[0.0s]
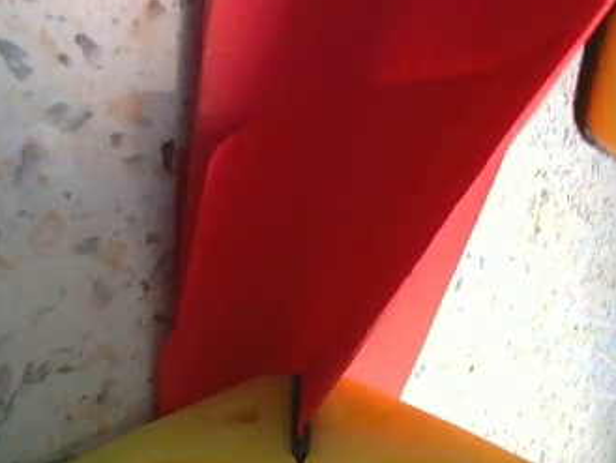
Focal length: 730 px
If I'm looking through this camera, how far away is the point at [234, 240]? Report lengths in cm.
Looks like 8.0 cm.
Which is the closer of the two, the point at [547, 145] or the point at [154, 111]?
The point at [154, 111] is closer to the camera.
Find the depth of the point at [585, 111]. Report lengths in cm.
Depth: 7.3 cm.
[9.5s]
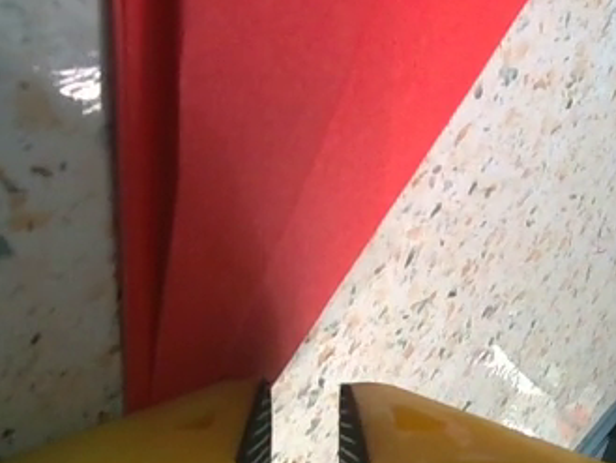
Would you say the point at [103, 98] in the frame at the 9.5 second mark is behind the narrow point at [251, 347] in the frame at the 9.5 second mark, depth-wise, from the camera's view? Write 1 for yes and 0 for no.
0
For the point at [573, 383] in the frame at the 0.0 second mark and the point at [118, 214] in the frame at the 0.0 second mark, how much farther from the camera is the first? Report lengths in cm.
That's about 18.1 cm.
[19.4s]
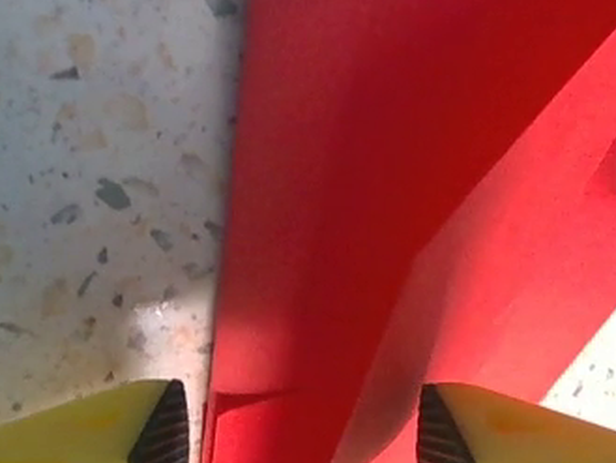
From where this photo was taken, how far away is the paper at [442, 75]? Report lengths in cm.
10.5 cm from the camera.
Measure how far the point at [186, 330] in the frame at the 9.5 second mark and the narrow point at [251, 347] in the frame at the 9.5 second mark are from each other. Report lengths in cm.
About 1.3 cm, straight-line.
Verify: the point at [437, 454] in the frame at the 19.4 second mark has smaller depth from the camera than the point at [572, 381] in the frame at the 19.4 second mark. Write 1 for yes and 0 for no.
1
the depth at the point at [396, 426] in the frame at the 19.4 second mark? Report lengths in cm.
11.9 cm, roughly.
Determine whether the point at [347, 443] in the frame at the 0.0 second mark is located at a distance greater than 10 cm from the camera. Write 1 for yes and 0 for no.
0
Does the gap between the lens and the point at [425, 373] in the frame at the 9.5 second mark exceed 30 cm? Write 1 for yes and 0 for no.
0
